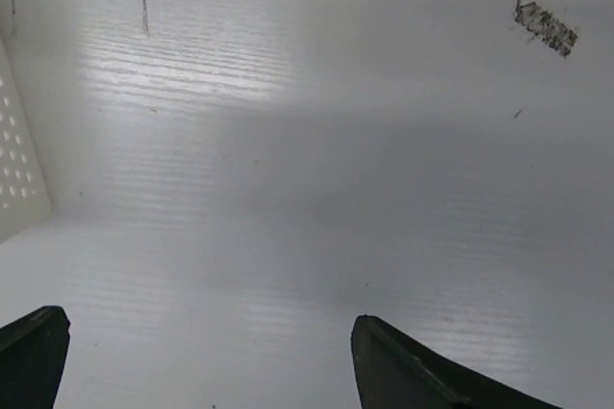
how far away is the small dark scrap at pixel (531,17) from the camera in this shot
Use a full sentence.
Seen from the camera, the small dark scrap at pixel (531,17) lies at a depth of 0.226 m.
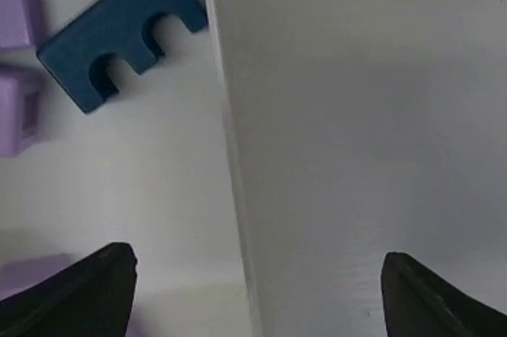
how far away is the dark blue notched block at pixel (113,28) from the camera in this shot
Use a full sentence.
Seen from the camera, the dark blue notched block at pixel (113,28) lies at a depth of 0.224 m.
